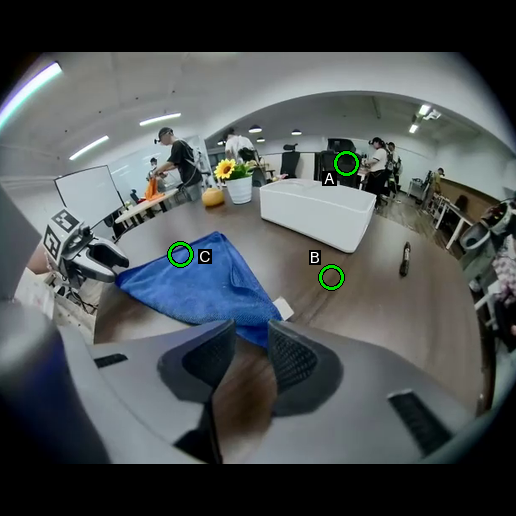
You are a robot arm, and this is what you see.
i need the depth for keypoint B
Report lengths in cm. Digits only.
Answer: 18.3
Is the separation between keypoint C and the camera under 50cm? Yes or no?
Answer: Yes
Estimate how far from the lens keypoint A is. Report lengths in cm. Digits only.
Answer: 111.6
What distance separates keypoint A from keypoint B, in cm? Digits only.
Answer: 172.6
